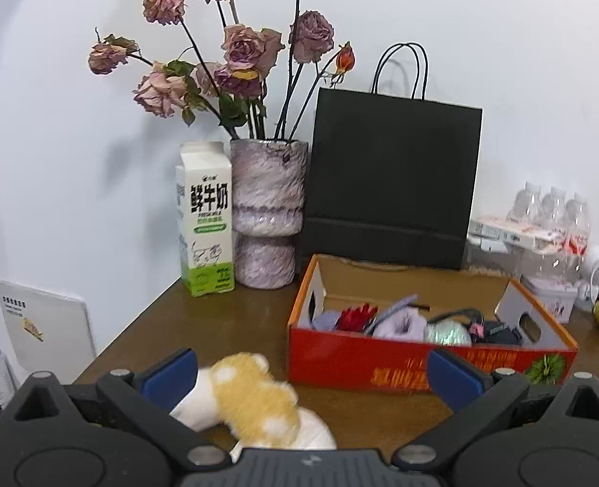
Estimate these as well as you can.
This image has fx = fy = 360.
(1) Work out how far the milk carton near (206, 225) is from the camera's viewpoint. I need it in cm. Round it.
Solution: 52
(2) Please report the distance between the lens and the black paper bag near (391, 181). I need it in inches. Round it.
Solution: 20
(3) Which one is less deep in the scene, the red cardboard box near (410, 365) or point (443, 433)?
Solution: point (443, 433)
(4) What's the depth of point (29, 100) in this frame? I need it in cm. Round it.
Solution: 67
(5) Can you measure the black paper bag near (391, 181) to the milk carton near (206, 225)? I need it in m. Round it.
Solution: 0.28
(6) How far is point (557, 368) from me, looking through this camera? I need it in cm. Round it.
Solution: 30
